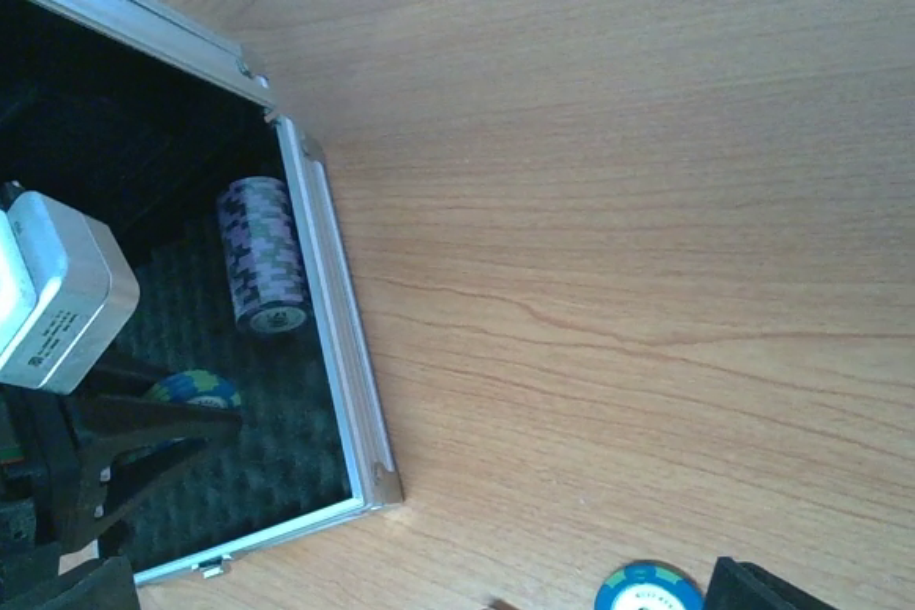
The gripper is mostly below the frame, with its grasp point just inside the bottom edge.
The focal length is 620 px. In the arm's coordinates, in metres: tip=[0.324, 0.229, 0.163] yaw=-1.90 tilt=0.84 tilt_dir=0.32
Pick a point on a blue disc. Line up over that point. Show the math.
Blue disc: at (648, 609)
Spot straight below the gripper: (659, 536)
Gap right in the image ≈ -0.005 m
Gap up in the image ≈ -0.025 m
Image right, in the arm's axes = (cos(yaw), sin(yaw)) = (cos(-1.90), sin(-1.90)) = (-0.323, -0.946)
Image up, in the arm's axes = (-sin(yaw), cos(yaw)) = (0.946, -0.323)
Move = gap right × image right + gap up × image up = -0.005 × (-0.323, -0.946) + (-0.025) × (0.946, -0.323) = (-0.022, 0.013) m
New position = tip + move = (0.324, 0.229) + (-0.022, 0.013) = (0.302, 0.242) m
Distance to move = √((-0.022)² + 0.013²) = 0.026 m
Lined up before moving (within 0.02 m)? 0.026 ≥ 0.02, so no
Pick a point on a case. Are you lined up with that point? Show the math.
Case: at (123, 110)
Spot straight below the gripper: (659, 536)
Gap right in the image ≈ -0.215 m
Gap up in the image ≈ 0.196 m
Image right, in the arm's axes = (cos(yaw), sin(yaw)) = (cos(-1.90), sin(-1.90)) = (-0.323, -0.946)
Image up, in the arm's axes = (-sin(yaw), cos(yaw)) = (0.946, -0.323)
Move = gap right × image right + gap up × image up = -0.215 × (-0.323, -0.946) + 0.196 × (0.946, -0.323) = (0.255, 0.140) m
New position = tip + move = (0.324, 0.229) + (0.255, 0.140) = (0.579, 0.369) m
Distance to move = √(0.255² + 0.140²) = 0.291 m
Lined up (within 0.02 m)? 0.291 ≥ 0.02, so no
